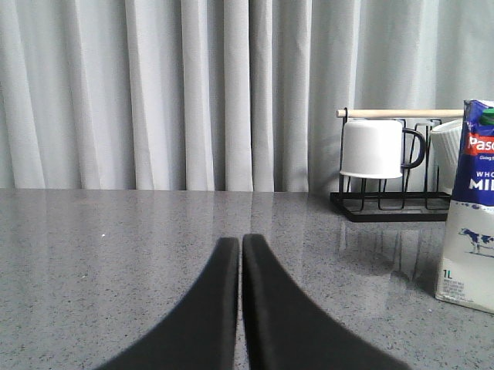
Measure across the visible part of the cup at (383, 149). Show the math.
Real span: about 8.9 cm
Endpoints: (383, 120), (383, 178)
Apparent span = 178 - 120 = 58 px
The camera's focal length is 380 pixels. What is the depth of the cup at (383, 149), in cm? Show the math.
Depth = focal length * real span / apparent span = 380 * 8.9 / 58 = 58.3 cm
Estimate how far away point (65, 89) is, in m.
0.795
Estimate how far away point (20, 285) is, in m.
0.414
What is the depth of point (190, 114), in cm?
77.3
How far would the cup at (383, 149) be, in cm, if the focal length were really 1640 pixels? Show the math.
Depth = focal length * real span / apparent span = 1640 * 8.9 / 58 = 251.7 cm
